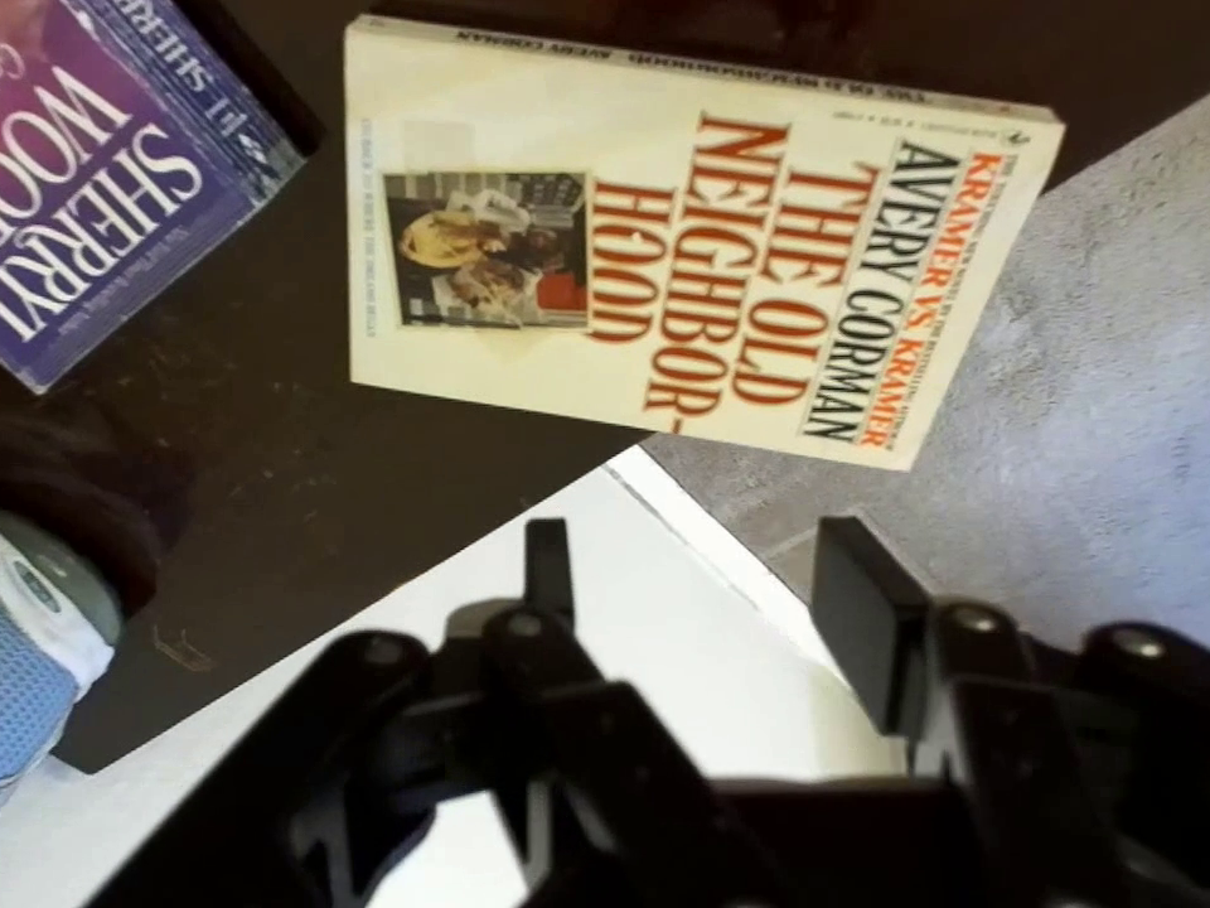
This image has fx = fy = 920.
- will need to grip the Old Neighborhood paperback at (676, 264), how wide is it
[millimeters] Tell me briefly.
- The physical width of the Old Neighborhood paperback at (676, 264) comes out to 108 mm.
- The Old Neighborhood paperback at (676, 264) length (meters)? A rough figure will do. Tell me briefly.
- Judging from the image, the Old Neighborhood paperback at (676, 264) is about 0.18 m long.
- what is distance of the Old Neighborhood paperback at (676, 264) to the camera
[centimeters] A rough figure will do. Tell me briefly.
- The range from the camera to the Old Neighborhood paperback at (676, 264) is 25 cm.
